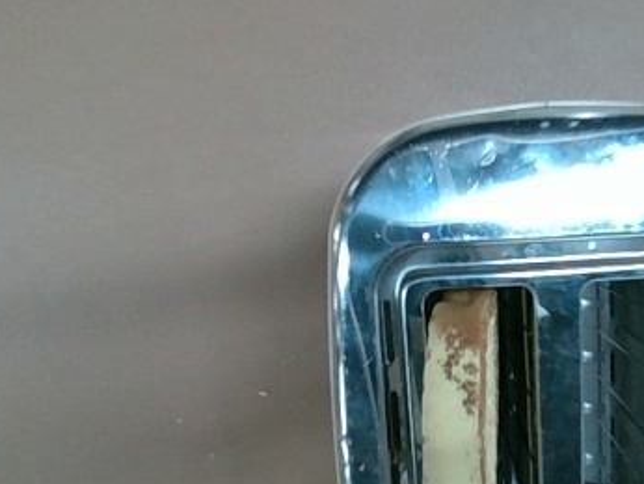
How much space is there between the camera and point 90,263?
43.8 cm

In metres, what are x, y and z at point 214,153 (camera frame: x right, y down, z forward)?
(-0.058, -0.048, 0.423)

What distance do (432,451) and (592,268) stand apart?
78mm

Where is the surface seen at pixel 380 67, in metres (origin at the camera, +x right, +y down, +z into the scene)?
(0.033, -0.094, 0.405)

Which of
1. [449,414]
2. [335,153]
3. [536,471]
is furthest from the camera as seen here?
[335,153]

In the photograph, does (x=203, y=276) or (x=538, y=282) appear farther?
(x=203, y=276)

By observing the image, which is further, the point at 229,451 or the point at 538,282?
the point at 229,451

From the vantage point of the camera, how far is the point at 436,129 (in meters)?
0.234

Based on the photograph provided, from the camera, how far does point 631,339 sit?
293 millimetres

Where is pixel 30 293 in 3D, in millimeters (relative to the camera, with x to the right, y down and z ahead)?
(-168, 31, 445)

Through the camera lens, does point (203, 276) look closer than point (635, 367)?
No

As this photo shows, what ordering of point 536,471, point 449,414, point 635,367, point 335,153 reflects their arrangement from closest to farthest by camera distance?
point 449,414
point 536,471
point 635,367
point 335,153

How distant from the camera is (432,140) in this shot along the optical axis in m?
0.232

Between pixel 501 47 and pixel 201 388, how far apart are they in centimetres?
25.9

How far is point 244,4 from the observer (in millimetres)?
415

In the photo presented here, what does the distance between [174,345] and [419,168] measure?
0.249 metres

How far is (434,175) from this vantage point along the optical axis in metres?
0.230

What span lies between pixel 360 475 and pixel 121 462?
9.83 inches

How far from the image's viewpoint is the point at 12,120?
0.439 m

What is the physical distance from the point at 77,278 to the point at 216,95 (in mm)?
133

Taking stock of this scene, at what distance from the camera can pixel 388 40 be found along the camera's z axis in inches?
15.90

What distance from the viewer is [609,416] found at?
1.065ft

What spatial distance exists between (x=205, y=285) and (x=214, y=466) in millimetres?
110
